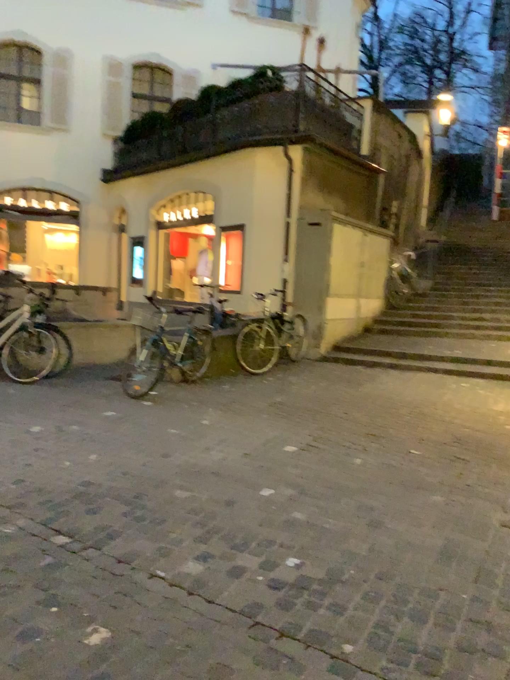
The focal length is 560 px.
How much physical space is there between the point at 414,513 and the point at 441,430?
1.74 metres

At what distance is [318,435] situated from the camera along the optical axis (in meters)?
4.62

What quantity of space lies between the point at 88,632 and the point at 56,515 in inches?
42.3

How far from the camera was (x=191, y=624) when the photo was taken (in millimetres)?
2186

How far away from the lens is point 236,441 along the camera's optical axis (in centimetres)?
443

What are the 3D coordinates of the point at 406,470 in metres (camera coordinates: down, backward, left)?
(0.95, -3.90, -1.06)

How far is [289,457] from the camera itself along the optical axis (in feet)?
13.5

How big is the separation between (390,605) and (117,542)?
134 centimetres

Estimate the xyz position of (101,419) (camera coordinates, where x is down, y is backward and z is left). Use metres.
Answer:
(0.75, -4.83, 1.31)

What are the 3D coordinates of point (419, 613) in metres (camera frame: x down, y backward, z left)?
(1.16, -2.31, -0.68)

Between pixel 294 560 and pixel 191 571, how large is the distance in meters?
0.50

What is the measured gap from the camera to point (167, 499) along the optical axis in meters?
3.32

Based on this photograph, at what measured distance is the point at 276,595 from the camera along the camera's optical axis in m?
2.40

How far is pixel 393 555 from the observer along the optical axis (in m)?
2.76

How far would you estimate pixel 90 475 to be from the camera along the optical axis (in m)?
3.64

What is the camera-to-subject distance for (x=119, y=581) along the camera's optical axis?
2.45m
